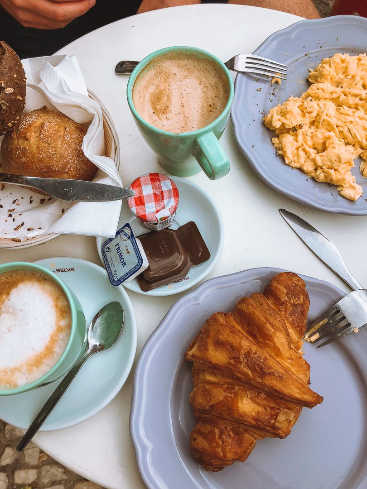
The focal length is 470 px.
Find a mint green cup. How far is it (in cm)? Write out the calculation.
Location: (189, 142)
Edge pixels: (159, 50), (209, 178)
Apparent size = √((209 − 159)² + (178 − 50)²) = 137 px
Real size ≈ 10.9 cm
Depth = focal length × real size / apparent size = 470 × 10.9 / 137 = 37.4 cm
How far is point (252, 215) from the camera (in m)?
0.436
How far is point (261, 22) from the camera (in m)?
0.503
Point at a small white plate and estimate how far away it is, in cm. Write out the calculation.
Location: (184, 215)
Edge pixels: (138, 292), (209, 196)
Apparent size = √((209 − 138)² + (292 − 196)²) = 119 px
Real size ≈ 10.7 cm
Depth = focal length × real size / apparent size = 470 × 10.7 / 119 = 42.3 cm
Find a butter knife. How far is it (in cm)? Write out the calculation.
Location: (321, 248)
Edge pixels: (282, 208), (360, 289)
Apparent size = √((360 − 282)² + (289 − 208)²) = 112 px
Real size ≈ 9.9 cm
Depth = focal length × real size / apparent size = 470 × 9.9 / 112 = 41.5 cm
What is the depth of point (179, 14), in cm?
50.1
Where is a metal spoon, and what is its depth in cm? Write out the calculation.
Location: (96, 343)
Edge pixels: (18, 450), (121, 305)
Apparent size = √((121 − 18)² + (450 − 305)²) = 178 px
Real size ≈ 14.3 cm
Depth = focal length × real size / apparent size = 470 × 14.3 / 178 = 37.8 cm
